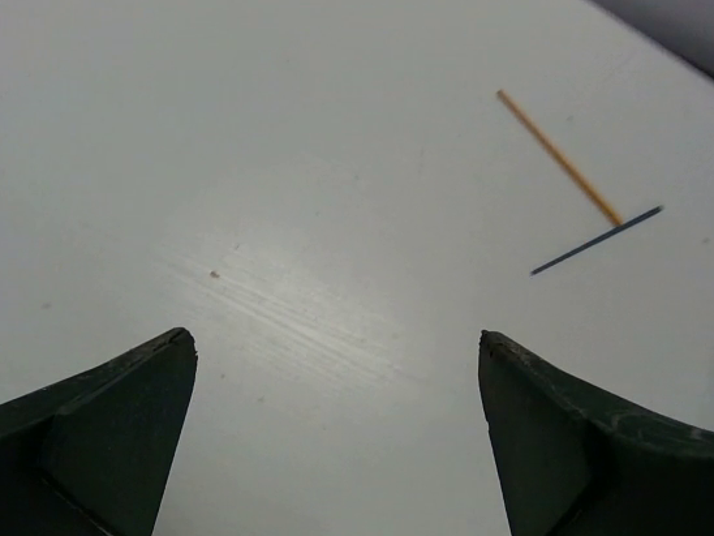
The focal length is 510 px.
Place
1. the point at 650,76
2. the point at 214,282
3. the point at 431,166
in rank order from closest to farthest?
1. the point at 214,282
2. the point at 431,166
3. the point at 650,76

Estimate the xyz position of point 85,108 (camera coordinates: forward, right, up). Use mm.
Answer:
(409, -218, 127)

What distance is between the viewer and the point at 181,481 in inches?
14.19

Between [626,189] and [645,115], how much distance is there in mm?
106

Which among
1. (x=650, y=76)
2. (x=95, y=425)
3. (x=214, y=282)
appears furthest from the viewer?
(x=650, y=76)

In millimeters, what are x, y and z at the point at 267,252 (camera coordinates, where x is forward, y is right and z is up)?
(421, -73, 13)

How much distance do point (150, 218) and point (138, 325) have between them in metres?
0.085

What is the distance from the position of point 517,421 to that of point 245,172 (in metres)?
0.365

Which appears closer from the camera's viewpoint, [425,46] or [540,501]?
[540,501]

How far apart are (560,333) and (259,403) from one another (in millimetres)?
286

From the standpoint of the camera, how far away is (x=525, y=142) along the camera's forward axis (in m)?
0.527

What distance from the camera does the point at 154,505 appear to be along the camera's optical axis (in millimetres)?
119

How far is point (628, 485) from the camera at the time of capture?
66 mm

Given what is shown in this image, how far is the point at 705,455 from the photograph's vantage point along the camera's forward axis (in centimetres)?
5.5

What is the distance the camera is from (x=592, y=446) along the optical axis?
0.252 feet

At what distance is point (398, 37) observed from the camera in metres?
0.514

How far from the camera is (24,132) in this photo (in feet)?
1.283

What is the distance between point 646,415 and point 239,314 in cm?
34.8

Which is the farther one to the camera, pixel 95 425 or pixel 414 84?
pixel 414 84

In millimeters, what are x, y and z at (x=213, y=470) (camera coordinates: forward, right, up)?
(368, -106, -148)

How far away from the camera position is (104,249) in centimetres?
38.6

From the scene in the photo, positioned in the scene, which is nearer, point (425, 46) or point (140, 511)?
point (140, 511)

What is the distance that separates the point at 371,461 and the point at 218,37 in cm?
38.7
